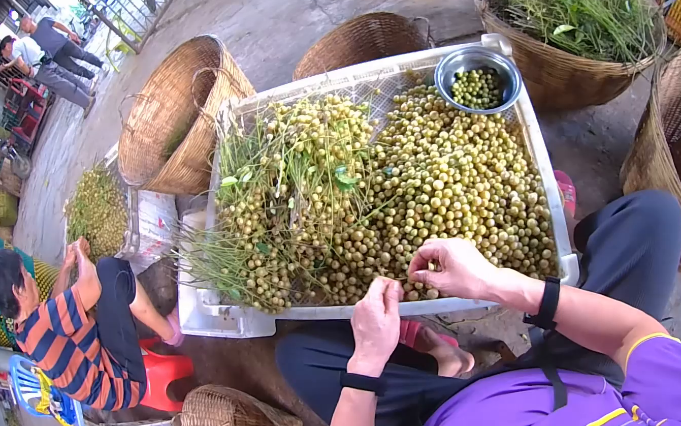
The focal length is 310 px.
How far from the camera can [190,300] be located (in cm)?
100.1

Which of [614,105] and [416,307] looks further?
[614,105]

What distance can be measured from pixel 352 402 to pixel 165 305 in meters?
1.164

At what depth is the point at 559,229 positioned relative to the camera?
1.511ft

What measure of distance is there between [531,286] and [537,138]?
32.7 centimetres

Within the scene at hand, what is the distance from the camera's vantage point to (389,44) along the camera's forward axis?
1070mm

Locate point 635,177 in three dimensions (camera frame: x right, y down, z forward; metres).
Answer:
(0.720, -0.069, 0.510)

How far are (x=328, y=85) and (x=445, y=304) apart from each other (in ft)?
1.906

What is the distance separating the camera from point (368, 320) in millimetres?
411

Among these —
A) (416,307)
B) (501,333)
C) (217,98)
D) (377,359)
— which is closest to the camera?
(377,359)

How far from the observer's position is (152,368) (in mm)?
974

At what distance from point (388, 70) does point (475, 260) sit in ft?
1.726

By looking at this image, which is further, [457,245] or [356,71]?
[356,71]

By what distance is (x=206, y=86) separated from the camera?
48.32 inches

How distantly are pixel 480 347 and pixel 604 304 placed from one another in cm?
54.3

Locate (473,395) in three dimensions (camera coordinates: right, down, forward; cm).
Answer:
(16.9, 25.7, 34.8)

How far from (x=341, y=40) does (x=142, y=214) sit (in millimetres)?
1077

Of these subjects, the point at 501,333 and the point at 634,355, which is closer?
the point at 634,355

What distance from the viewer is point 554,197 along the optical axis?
47.4 centimetres

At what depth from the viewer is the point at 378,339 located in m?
0.393

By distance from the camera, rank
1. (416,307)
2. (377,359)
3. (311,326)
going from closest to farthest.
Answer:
(377,359) → (416,307) → (311,326)

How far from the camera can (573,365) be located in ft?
1.026

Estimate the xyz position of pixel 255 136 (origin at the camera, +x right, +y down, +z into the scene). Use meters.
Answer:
(-0.201, -0.172, 0.691)
